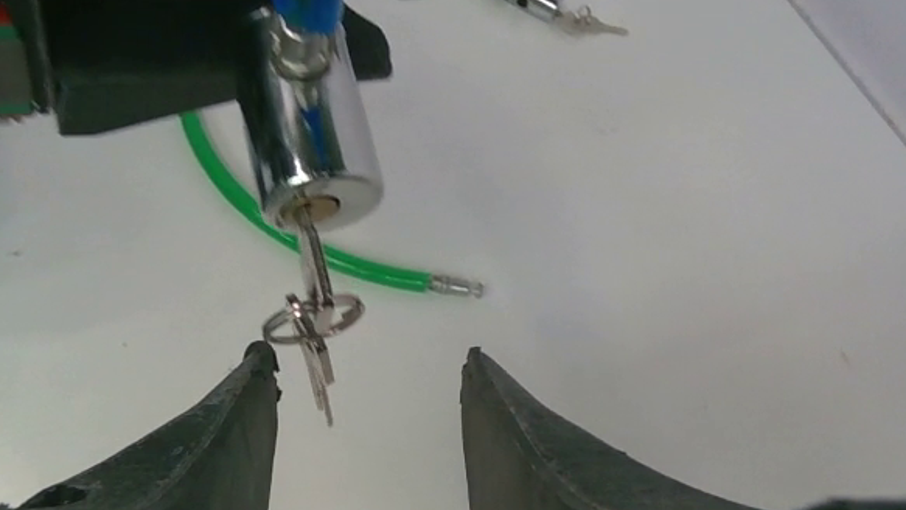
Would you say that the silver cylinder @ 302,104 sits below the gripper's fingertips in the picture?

No

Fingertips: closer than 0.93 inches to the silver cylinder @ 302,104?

No

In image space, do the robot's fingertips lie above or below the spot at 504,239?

Below

